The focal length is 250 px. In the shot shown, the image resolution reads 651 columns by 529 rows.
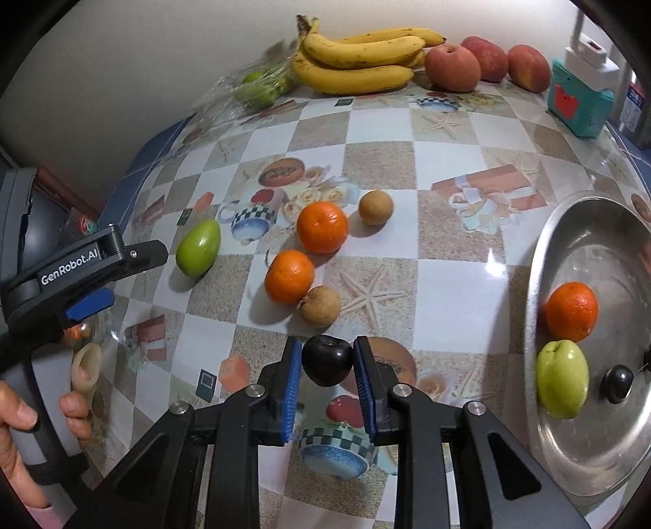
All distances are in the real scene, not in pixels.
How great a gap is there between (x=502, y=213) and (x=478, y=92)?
0.201 meters

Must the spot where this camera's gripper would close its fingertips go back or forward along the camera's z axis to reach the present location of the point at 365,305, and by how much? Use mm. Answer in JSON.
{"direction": "forward", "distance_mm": 34}

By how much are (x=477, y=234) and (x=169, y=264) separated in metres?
0.301

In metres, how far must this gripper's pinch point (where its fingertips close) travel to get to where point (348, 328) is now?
0.035

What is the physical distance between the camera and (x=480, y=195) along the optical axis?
162 mm

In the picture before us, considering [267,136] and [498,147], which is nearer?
[498,147]

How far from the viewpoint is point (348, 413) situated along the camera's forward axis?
0.140 meters

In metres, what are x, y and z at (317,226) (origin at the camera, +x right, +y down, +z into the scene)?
(-0.004, -0.035, 0.161)

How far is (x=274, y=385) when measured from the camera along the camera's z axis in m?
0.082

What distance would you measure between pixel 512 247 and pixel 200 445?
208 mm

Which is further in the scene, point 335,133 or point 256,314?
point 335,133

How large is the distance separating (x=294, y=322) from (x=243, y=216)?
121 mm

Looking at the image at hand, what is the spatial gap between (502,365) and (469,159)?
0.557 feet

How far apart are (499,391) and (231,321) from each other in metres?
0.202

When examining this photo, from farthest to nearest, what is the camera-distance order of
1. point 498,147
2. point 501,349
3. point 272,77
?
point 272,77, point 498,147, point 501,349

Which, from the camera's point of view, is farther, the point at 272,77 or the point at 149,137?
the point at 149,137

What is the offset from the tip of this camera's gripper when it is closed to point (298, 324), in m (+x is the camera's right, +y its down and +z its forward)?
(-0.020, -0.005, 0.044)

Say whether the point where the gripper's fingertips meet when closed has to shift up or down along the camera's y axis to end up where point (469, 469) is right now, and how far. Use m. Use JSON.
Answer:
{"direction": "down", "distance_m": 0.017}

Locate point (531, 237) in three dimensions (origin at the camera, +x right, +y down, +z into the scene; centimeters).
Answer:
(15.6, -3.2, 13.7)

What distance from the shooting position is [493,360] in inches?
4.85

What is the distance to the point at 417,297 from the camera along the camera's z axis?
15.4 cm

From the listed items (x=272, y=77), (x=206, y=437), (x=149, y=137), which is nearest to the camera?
(x=206, y=437)

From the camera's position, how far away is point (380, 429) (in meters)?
0.065

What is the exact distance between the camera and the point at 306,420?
5.71 inches

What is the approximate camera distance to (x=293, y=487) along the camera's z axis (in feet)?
0.419

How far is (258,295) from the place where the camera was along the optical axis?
192 millimetres

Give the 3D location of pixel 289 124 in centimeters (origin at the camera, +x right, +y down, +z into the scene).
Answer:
(-4.3, -19.3, 26.4)
